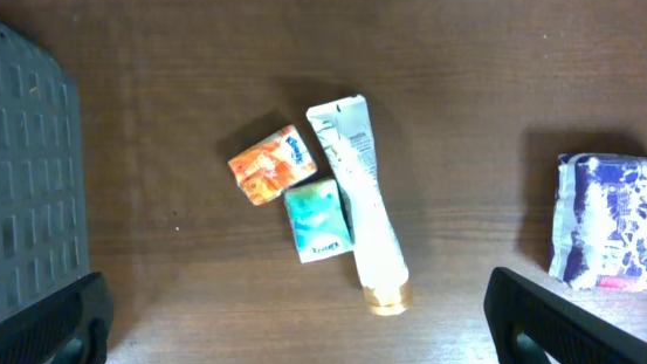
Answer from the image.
Measured only along the gripper's pointing direction, how far away from the fingertips is the orange pack? I need it in inches.
Still 10.3 inches.
What lateral offset separates the orange pack from the gripper's fingertips? I need it in inches.
1.0 inches to the left, approximately.
